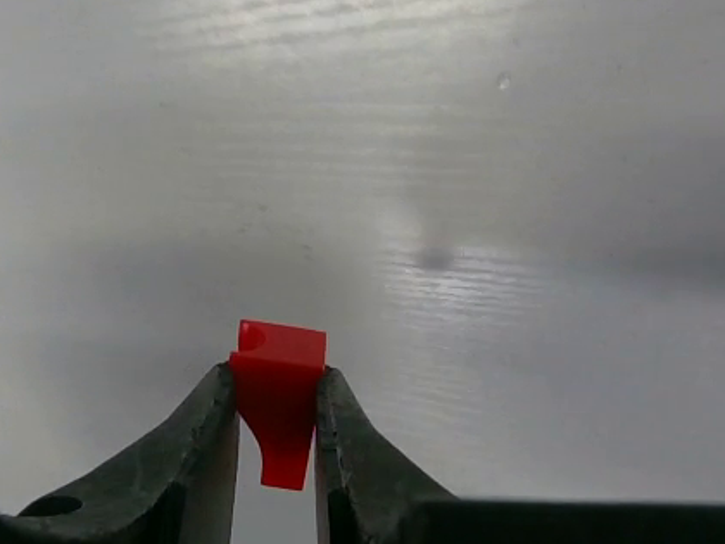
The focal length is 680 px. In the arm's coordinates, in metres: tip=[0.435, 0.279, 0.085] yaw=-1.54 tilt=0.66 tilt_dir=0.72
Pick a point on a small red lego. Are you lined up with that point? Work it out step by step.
Small red lego: at (283, 392)
Where the gripper would land if lowered straight down: (278, 382)
Error right in the image ≈ 0.004 m
Error up in the image ≈ 0.001 m
Image right, in the arm's axes = (cos(yaw), sin(yaw)) = (cos(-1.54), sin(-1.54)) = (0.031, -1.000)
Image up, in the arm's axes = (-sin(yaw), cos(yaw)) = (1.000, 0.031)
Move = error right × image right + error up × image up = 0.004 × (0.031, -1.000) + 0.001 × (1.000, 0.031) = (0.001, -0.004) m
New position = tip + move = (0.435, 0.279) + (0.001, -0.004) = (0.436, 0.275) m
Distance to move = √(0.001² + (-0.004)²) = 0.004 m
Lined up (within 0.02 m)? 0.004 < 0.02, so yes
